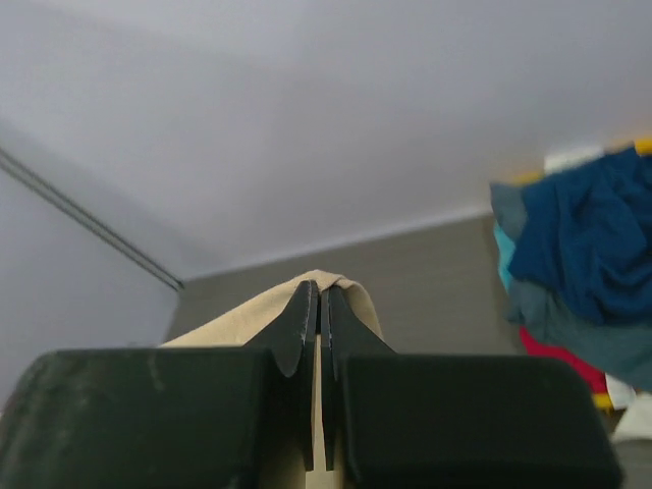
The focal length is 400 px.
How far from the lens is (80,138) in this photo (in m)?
0.73

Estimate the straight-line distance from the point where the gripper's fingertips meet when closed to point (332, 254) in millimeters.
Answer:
694

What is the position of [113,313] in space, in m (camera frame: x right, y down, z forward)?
(-0.512, 0.166, 0.948)

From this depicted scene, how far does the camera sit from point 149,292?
1048 mm

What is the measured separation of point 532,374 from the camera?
34 millimetres

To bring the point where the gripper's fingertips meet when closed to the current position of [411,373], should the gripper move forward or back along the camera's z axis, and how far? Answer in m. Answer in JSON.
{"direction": "back", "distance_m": 0.116}

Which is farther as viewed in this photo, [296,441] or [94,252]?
[94,252]

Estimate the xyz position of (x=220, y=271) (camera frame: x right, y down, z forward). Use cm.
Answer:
(-27.1, 7.0, 101.0)

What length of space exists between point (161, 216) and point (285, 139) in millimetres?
390

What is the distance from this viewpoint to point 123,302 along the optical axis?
0.98 metres

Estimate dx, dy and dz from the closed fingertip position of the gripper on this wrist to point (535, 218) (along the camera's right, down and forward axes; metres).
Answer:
(0.250, -0.048, 0.323)

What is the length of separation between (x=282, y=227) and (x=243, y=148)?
0.22m

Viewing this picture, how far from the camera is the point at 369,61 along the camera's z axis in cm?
55.1

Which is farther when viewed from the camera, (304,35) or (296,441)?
(304,35)

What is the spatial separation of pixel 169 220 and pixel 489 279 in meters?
0.68

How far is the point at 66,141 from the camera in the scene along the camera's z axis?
2.435 ft

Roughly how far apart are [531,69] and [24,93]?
0.80 m

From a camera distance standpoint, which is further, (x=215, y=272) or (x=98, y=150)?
(x=215, y=272)

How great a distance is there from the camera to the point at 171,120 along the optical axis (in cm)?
67.7

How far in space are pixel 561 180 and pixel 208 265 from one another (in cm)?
82.6

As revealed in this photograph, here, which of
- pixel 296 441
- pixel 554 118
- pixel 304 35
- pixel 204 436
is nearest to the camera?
pixel 204 436

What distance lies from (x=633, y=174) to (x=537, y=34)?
20.8cm

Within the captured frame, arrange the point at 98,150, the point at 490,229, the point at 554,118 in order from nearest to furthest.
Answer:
1. the point at 554,118
2. the point at 490,229
3. the point at 98,150

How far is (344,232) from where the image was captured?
858mm

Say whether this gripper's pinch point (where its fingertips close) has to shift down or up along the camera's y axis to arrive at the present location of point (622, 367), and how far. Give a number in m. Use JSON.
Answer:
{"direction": "down", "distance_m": 0.112}

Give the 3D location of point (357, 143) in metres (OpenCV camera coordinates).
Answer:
(0.049, -0.168, 0.665)

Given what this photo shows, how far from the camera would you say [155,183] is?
2.651ft
